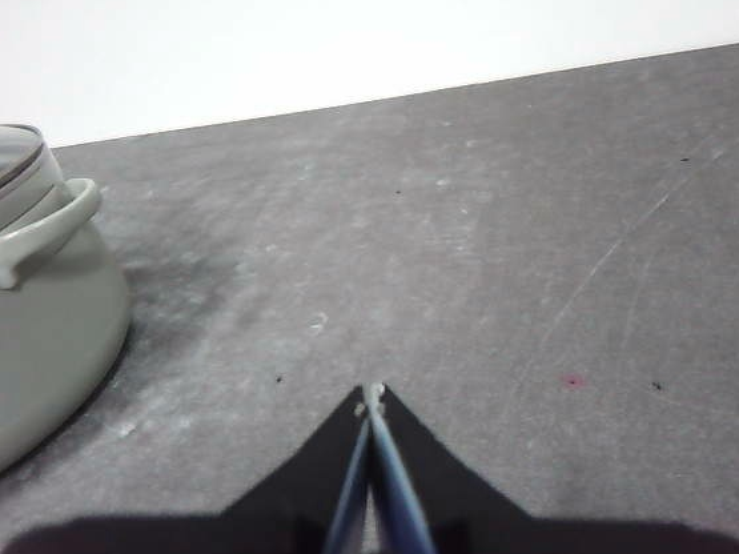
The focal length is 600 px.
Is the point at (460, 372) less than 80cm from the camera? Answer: yep
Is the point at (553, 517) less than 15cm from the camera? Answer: nope
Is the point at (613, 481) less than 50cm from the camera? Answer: yep
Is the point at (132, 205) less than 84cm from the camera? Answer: yep
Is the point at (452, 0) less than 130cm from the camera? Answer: yep
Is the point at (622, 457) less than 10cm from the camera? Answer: nope
